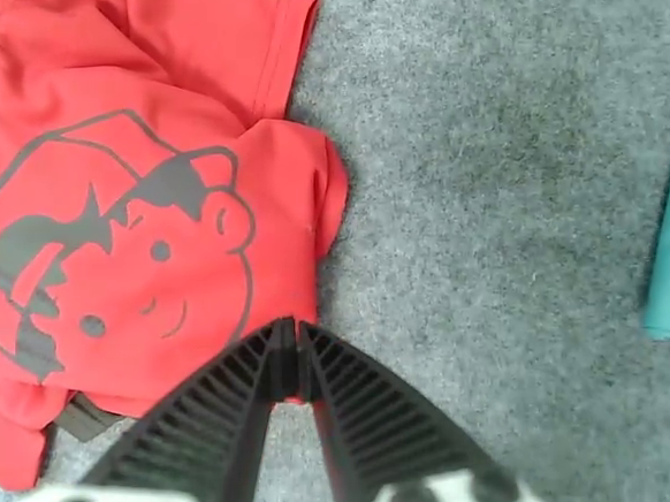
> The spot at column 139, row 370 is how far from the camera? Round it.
~22 cm
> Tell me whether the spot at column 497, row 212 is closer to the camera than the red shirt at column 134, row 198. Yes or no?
no
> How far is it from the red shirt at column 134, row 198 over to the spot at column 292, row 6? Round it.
~12 cm
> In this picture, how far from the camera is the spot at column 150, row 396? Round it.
~22 cm
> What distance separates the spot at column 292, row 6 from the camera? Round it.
~25 cm
